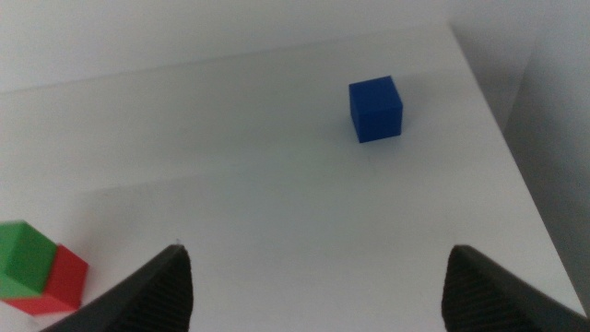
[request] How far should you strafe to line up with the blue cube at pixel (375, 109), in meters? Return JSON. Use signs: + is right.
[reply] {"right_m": 0.082}
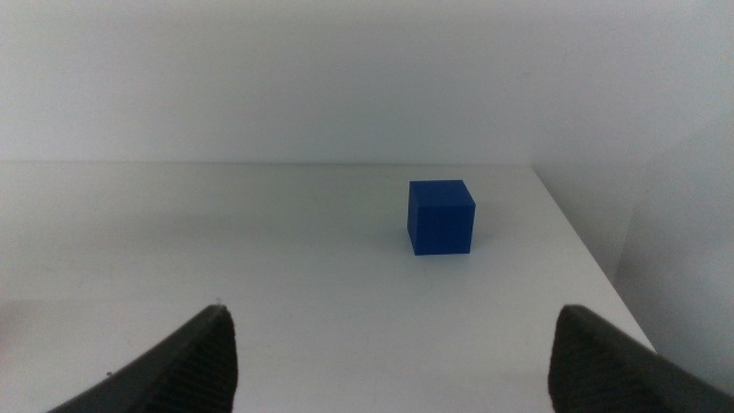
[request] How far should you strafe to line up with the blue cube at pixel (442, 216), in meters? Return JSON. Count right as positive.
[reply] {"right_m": 0.057}
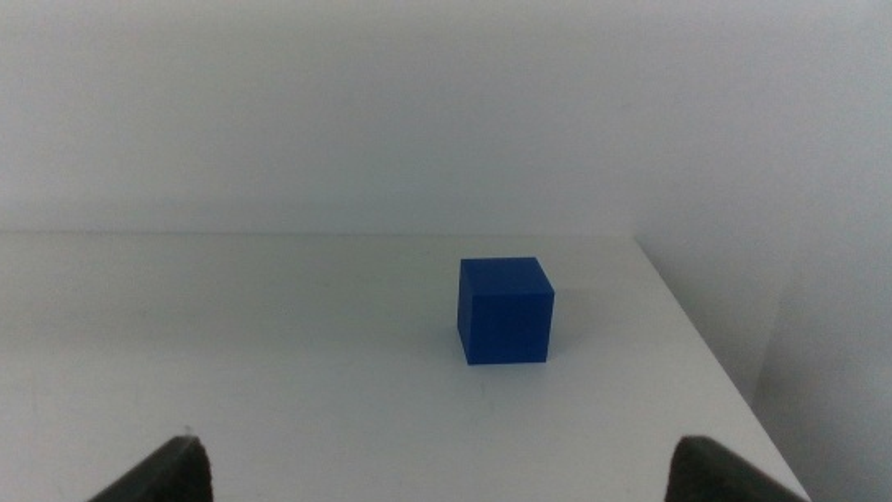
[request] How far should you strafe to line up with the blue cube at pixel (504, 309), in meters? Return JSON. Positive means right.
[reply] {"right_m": 0.055}
